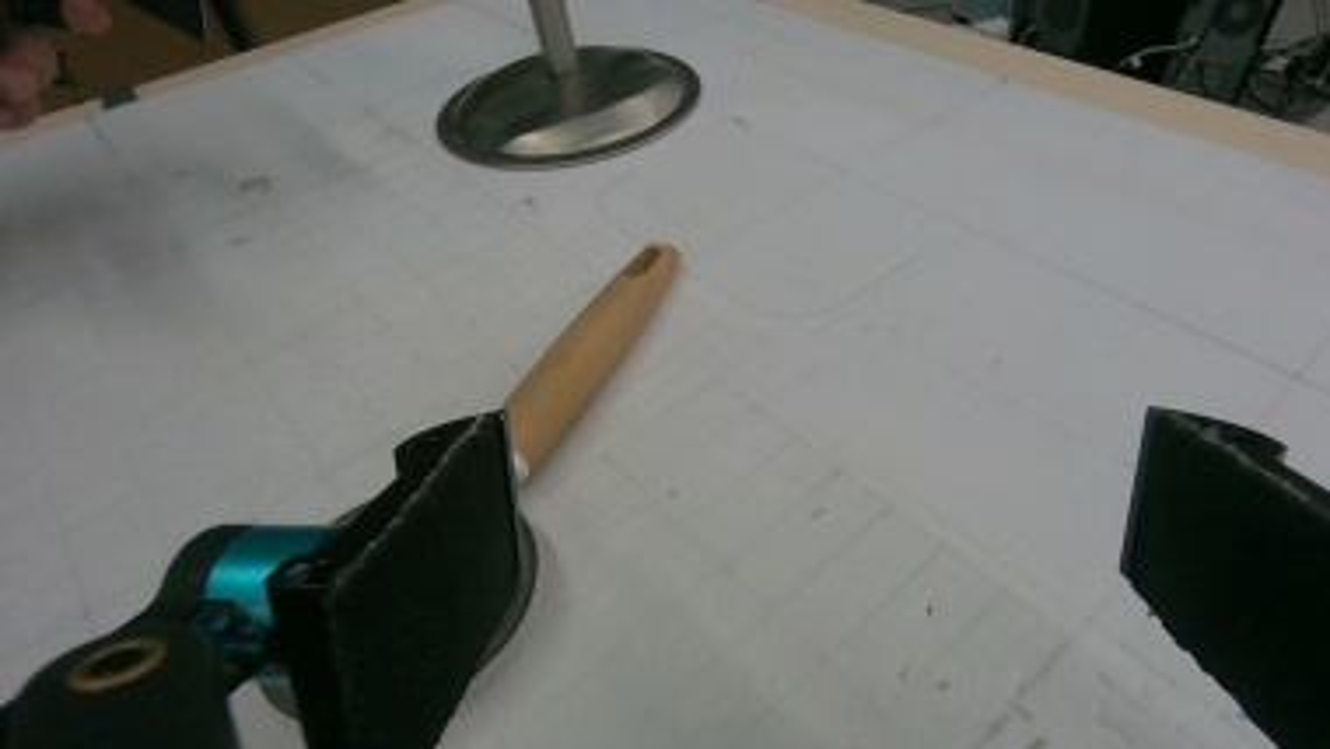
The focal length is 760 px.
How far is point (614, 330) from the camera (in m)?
0.265
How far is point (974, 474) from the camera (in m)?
0.225
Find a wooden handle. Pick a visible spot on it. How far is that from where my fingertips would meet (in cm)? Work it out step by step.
Where the fingertips would meet: pixel (801, 463), depth ≈ 11.2 cm
Wooden handle: pixel (558, 386), depth ≈ 24.4 cm
Ahead = object depth − fingertip depth = 24.4 − 11.2 = 13.2 cm
Right of the fingertips ≈ -6.7 cm
Down from the fingertips ≈ -1.7 cm
Total distance = √(ahead² + right² + down²) = √(13.2² + (-6.7)² + (-1.7)²) = 14.9 cm
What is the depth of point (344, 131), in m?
0.428
